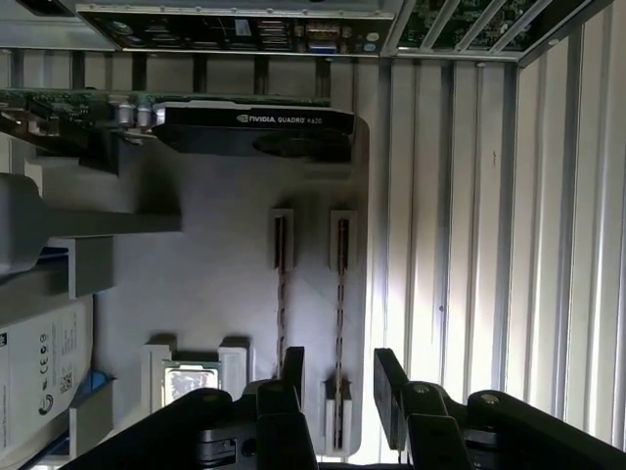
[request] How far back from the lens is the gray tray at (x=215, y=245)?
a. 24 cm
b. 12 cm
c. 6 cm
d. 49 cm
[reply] a
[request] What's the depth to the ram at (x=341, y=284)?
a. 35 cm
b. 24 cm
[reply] b
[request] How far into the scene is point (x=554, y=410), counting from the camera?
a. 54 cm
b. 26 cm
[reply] b
